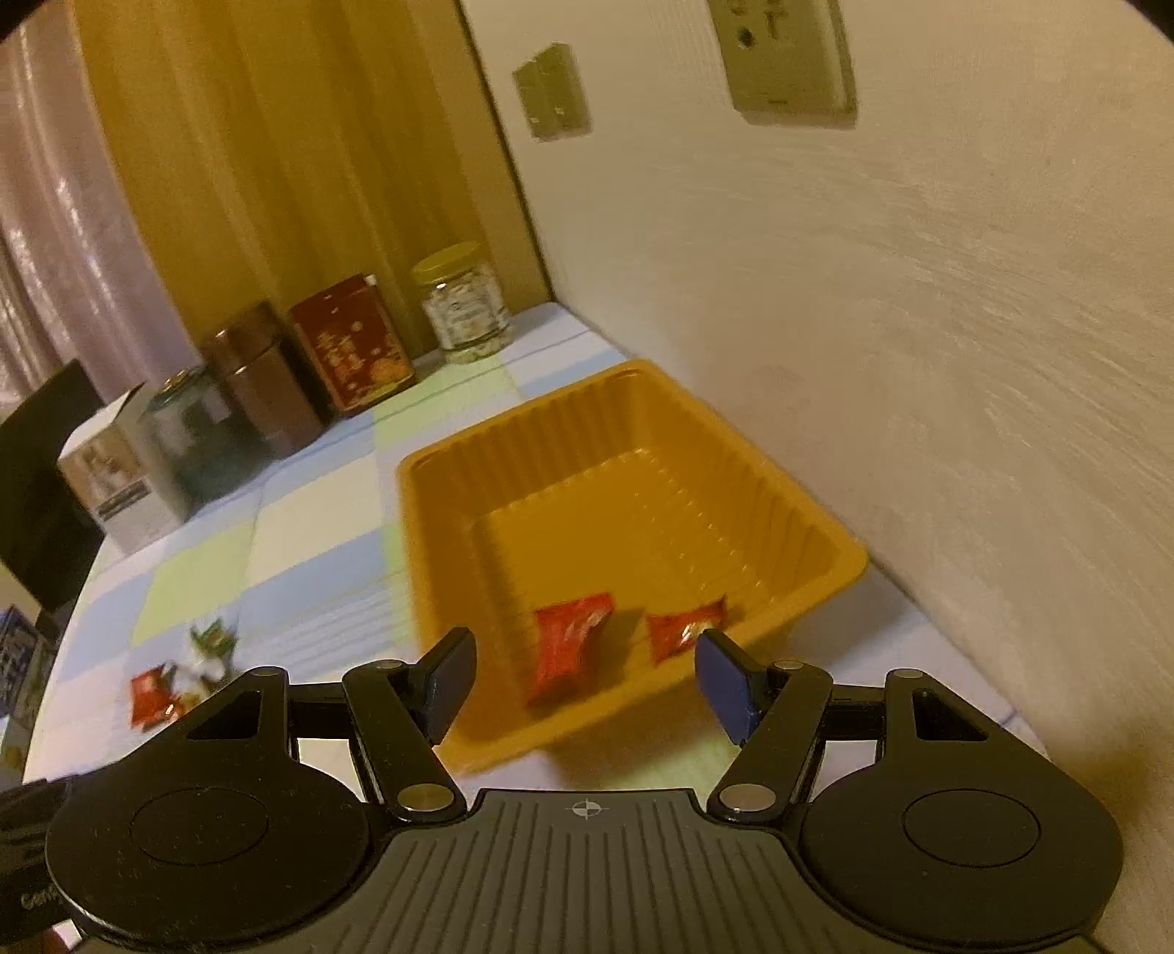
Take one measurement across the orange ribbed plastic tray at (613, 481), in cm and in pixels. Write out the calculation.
Real size ≈ 21.5 cm
Edges: (419, 628), (772, 463)
Size in the image = √((772 − 419)² + (628 − 463)²) = 390 px
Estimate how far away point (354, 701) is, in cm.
7.9
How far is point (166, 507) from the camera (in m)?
0.583
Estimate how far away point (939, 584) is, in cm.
25.1
